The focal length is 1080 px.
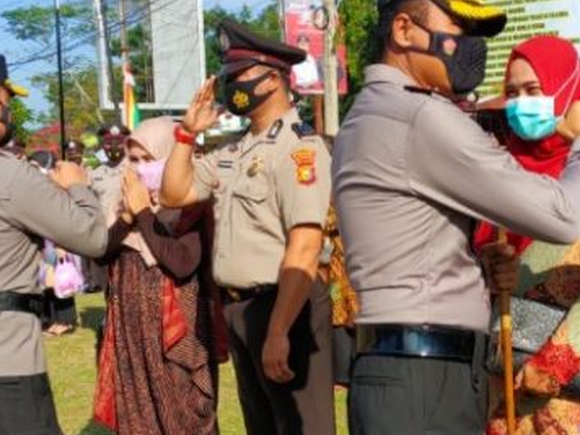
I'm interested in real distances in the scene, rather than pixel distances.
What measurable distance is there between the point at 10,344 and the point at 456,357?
6.03 feet

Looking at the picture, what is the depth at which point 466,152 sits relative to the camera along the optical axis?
2.27 metres

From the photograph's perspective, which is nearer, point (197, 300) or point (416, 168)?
point (416, 168)

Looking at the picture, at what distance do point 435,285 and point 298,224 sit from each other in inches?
63.0

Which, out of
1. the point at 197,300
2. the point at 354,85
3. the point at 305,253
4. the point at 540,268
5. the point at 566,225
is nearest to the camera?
the point at 566,225

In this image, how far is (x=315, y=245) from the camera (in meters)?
3.94

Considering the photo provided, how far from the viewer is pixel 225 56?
428 cm

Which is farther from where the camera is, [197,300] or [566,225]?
[197,300]

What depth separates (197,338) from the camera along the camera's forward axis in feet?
16.1

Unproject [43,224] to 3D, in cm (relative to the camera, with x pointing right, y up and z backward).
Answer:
(-80, -3, -369)

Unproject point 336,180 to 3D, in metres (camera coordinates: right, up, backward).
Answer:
(0.11, 0.09, -2.51)

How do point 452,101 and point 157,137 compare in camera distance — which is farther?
point 157,137

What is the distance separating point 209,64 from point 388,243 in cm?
7087

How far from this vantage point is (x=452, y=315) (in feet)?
7.90

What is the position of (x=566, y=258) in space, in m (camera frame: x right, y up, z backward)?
(0.77, -0.11, -2.96)

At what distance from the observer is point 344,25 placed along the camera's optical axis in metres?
28.9

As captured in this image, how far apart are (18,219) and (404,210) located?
5.62ft

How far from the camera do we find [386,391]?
240 cm

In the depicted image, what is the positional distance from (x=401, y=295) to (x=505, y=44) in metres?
11.0

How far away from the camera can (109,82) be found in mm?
43684

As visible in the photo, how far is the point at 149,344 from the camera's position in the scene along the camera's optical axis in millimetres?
4987

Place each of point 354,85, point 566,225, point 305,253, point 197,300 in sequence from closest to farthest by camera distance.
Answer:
point 566,225, point 305,253, point 197,300, point 354,85

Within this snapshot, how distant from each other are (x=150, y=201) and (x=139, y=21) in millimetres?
36346
